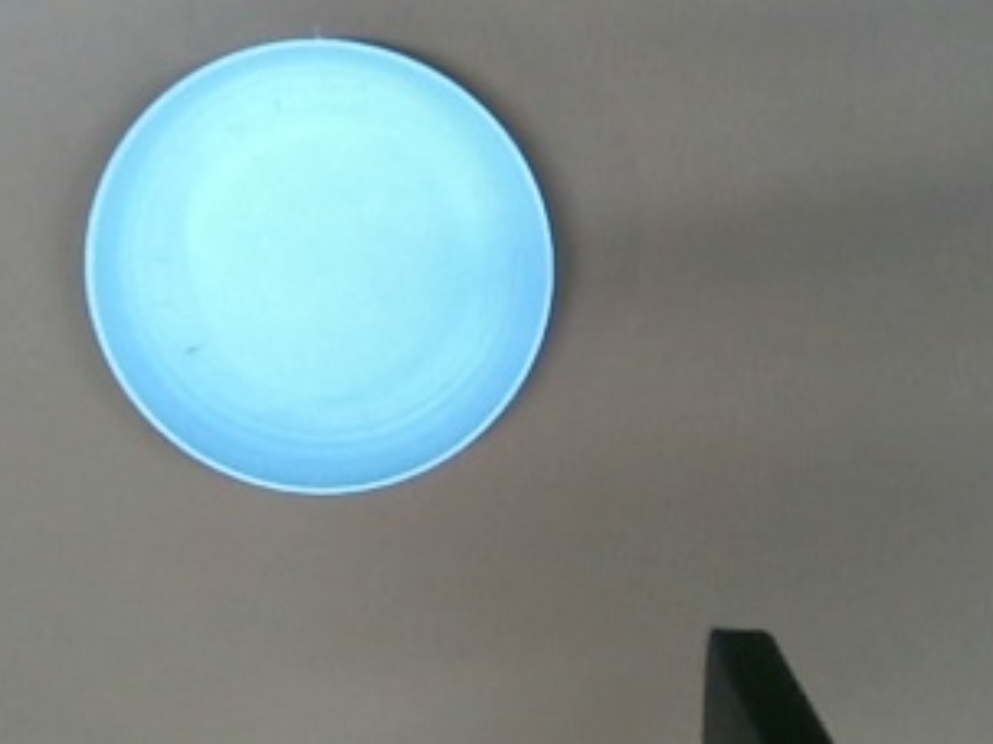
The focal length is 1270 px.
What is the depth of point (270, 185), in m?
0.550
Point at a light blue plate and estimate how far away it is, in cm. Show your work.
Position in the image: (316, 234)
Edges: (86, 267), (552, 267)
Size in the image = 552 - 86 = 466 px
True size ≈ 19.9 cm
Depth = focal length · true size / size in the image = 1270 · 19.9 / 466 = 54.2 cm
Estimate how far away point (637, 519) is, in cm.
59.0
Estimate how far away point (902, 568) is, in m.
0.595
